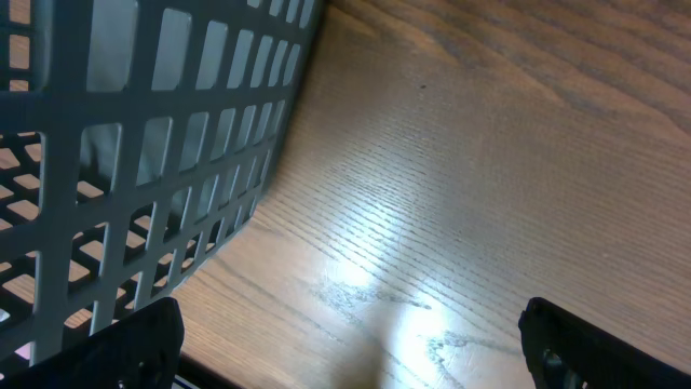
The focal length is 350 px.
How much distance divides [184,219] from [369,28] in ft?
0.602

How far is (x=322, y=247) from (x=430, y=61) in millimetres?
175

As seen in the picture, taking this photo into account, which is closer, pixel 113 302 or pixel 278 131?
pixel 113 302

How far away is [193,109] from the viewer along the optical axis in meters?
0.137

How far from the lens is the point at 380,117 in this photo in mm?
267

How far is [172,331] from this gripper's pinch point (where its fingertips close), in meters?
0.047

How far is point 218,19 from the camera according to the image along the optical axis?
12.8 cm

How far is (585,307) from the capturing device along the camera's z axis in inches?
10.20

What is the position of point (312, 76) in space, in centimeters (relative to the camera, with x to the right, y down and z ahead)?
(-2.8, -9.3, 27.4)

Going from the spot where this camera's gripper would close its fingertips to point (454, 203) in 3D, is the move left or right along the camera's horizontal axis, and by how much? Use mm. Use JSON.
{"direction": "right", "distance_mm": 82}

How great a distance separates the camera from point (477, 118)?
0.248 meters

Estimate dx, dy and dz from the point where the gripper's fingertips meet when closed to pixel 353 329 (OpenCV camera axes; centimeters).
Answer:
(0.6, 9.0, 22.8)

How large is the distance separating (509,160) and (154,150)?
0.929 feet

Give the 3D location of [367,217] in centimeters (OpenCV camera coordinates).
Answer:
(1.6, 1.9, 29.1)

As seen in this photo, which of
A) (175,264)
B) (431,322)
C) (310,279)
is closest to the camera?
(175,264)

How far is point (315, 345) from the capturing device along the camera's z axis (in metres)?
0.341

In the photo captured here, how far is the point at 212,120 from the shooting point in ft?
0.506

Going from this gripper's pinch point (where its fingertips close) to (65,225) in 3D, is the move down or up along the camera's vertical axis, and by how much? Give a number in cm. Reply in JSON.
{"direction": "up", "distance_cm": 2.5}

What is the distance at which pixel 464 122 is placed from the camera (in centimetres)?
25.1

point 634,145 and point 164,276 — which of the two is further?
point 634,145

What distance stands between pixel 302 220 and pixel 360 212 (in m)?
0.053

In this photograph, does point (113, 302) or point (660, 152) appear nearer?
point (113, 302)

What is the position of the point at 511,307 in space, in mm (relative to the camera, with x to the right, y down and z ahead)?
(129, 89, 276)

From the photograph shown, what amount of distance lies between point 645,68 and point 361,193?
0.202 m

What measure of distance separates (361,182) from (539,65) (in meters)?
0.148

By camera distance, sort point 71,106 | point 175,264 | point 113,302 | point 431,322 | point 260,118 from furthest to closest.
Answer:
1. point 431,322
2. point 260,118
3. point 175,264
4. point 113,302
5. point 71,106

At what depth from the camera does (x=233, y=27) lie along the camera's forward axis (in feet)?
0.462
